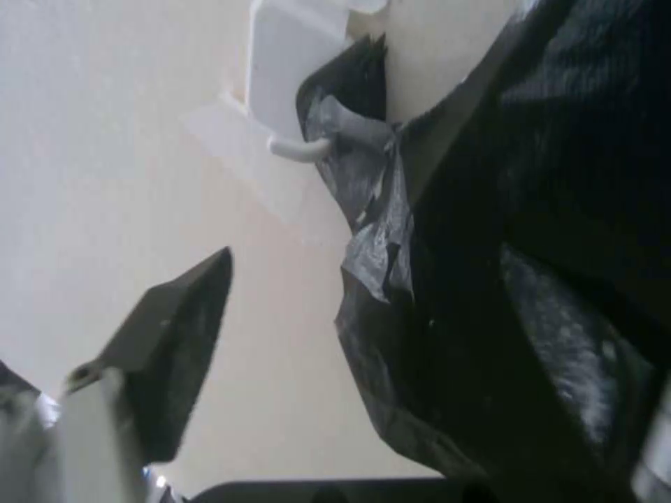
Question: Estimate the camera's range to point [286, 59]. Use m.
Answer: ~0.157 m

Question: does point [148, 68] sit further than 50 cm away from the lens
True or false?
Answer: False

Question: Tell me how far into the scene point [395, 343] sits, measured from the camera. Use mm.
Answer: ~108 mm

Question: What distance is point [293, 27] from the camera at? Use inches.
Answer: ~5.8 in

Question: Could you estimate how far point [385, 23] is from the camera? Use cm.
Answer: ~14.4 cm

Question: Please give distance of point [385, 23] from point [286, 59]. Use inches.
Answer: ~1.8 in

